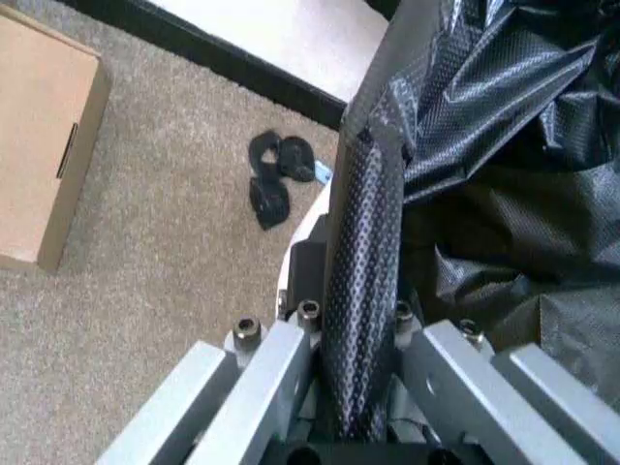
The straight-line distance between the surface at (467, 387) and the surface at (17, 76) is 16.9 inches.
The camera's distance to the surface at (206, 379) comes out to 2.9 inches.
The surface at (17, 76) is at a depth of 12.3 inches.
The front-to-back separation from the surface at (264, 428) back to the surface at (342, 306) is 1.0 inches.
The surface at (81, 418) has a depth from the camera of 12.9 inches.
